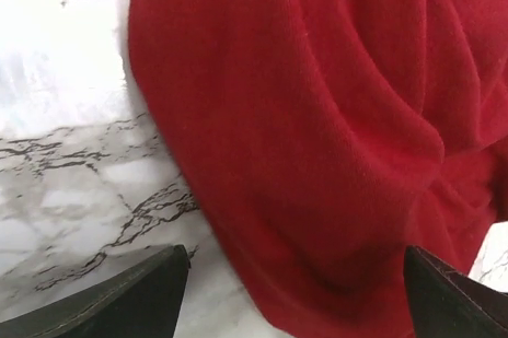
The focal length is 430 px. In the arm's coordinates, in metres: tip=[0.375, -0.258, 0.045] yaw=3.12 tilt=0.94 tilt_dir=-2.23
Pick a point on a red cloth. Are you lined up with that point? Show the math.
Red cloth: pixel (362, 95)
Spot straight below the gripper: (292, 256)
Gap right in the picture ≈ 0.009 m
Gap up in the picture ≈ 0.053 m
Picture right, in the arm's axes = (cos(yaw), sin(yaw)) = (cos(3.12), sin(3.12)) = (-1.000, 0.022)
Picture up, in the arm's axes = (-sin(yaw), cos(yaw)) = (-0.022, -1.000)
Move = gap right × picture right + gap up × picture up = 0.009 × (-1.000, 0.022) + 0.053 × (-0.022, -1.000) = (-0.010, -0.053) m
Target = tip + move = (0.375, -0.258) + (-0.010, -0.053) = (0.365, -0.311) m
Length of the move = √((-0.010)² + (-0.053)²) = 0.054 m
Lined up (within 0.02 m)? 0.054 ≥ 0.02, so no
